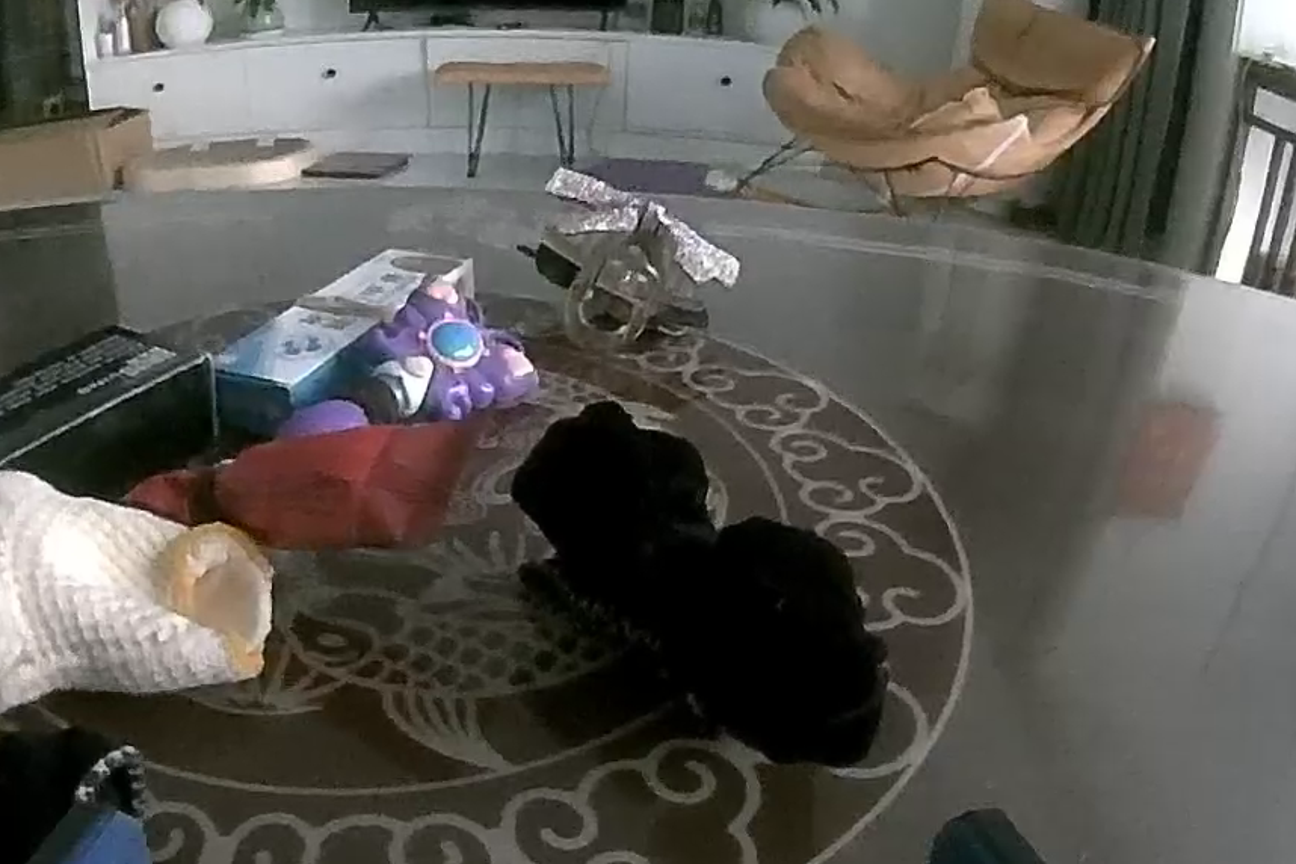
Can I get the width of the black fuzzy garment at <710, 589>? Something like 3.9 centimetres.
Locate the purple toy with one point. <449, 360>
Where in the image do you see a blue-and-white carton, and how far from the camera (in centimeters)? <302, 352>, 29.0 centimetres
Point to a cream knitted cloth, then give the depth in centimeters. <49, 601>, 18.2 centimetres
